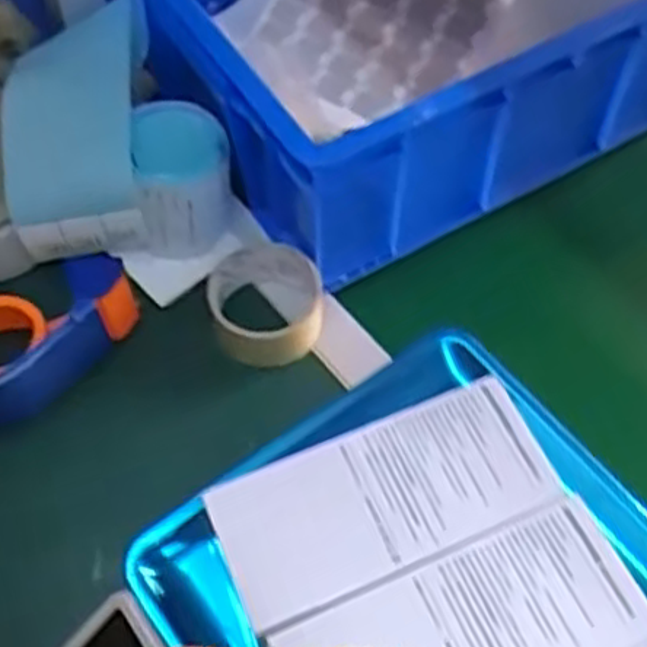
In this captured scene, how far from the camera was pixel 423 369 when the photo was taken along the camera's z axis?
53.3 centimetres

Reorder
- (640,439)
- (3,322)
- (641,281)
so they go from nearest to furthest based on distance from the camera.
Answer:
(3,322), (641,281), (640,439)

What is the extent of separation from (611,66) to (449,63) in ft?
0.506

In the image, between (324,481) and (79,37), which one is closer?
(324,481)

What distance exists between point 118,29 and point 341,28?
0.646ft

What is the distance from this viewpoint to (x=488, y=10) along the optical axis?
0.779 metres

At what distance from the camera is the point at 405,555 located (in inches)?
16.42

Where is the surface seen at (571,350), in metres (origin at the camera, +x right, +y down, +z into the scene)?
(0.280, 0.030, 1.008)

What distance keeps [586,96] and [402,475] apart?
40.8cm

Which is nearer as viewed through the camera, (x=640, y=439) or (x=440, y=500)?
(x=440, y=500)

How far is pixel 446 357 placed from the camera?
0.532 m

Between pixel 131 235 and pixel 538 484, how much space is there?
1.250 ft

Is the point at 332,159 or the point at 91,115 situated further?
the point at 91,115

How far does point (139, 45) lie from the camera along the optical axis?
2.414 ft

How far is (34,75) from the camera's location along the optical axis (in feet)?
2.349

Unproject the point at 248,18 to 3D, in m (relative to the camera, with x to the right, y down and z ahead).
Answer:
(-0.071, -0.290, 0.833)

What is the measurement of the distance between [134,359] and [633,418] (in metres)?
0.648

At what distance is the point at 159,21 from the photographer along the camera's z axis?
27.70 inches

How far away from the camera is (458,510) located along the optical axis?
0.431m

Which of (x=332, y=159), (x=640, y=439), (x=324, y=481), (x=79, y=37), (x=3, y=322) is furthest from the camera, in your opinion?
(x=640, y=439)

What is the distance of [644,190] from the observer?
0.861 m

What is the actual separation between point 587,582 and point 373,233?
0.335 meters

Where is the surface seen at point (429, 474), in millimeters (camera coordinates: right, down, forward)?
(52, 73, 440)
